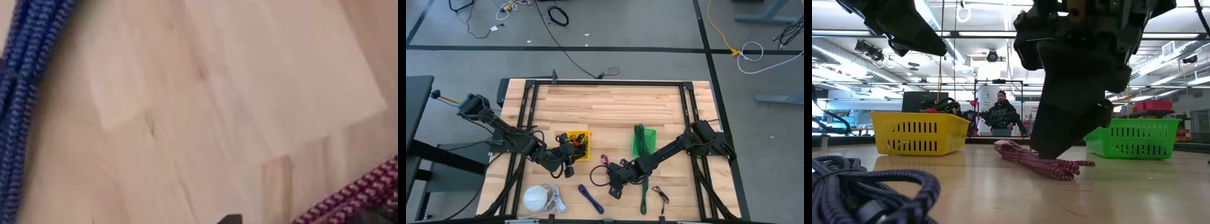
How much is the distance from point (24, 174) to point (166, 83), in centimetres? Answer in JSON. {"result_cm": 7.0}
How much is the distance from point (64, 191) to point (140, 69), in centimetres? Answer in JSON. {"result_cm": 5.4}
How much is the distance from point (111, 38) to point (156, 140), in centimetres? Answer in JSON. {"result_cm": 4.3}
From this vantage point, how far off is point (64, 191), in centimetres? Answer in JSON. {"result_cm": 16.5}
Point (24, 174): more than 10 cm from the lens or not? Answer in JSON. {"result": true}
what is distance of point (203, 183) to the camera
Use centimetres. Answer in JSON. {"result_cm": 13.8}
